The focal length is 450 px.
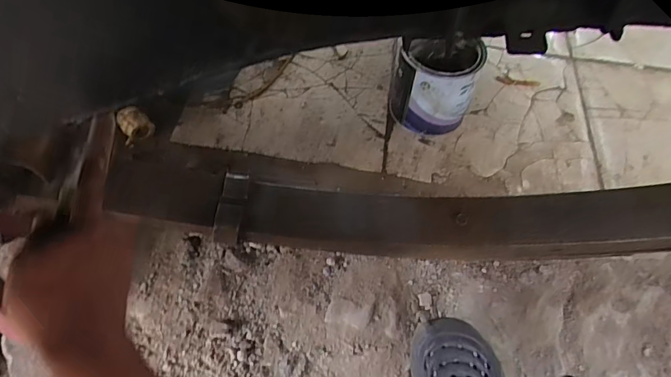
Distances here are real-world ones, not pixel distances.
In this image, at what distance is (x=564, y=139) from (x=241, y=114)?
62.5cm

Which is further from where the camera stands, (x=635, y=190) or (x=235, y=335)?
(x=235, y=335)

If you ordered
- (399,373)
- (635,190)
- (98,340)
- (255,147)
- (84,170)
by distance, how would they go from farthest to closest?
1. (255,147)
2. (399,373)
3. (635,190)
4. (84,170)
5. (98,340)

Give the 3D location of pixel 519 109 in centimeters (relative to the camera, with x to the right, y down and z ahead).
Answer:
(37.5, -16.1, 90.6)

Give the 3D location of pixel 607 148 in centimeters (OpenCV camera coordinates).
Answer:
(53.8, -7.8, 88.0)

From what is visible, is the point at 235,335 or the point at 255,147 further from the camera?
the point at 255,147

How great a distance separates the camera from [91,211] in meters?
0.36

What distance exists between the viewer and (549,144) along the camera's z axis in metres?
0.85

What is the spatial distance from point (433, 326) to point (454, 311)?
0.387ft

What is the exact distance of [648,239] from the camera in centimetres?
46.3

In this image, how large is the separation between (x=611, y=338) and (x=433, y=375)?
0.957 ft

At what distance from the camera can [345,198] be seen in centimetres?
51.2

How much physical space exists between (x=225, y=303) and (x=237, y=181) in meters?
0.27

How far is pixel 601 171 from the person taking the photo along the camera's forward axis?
2.766 ft

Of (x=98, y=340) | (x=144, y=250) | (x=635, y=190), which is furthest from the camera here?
(x=144, y=250)

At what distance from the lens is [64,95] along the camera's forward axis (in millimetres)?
398

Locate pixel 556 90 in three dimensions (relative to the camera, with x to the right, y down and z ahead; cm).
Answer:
(46.6, -20.8, 94.1)

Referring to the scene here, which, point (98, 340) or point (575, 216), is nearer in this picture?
point (98, 340)

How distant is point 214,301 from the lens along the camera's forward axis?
0.67 m

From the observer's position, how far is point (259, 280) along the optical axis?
0.70 m

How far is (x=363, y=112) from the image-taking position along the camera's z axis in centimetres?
88.7

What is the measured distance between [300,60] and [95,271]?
0.73 meters

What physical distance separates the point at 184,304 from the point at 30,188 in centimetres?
32.6
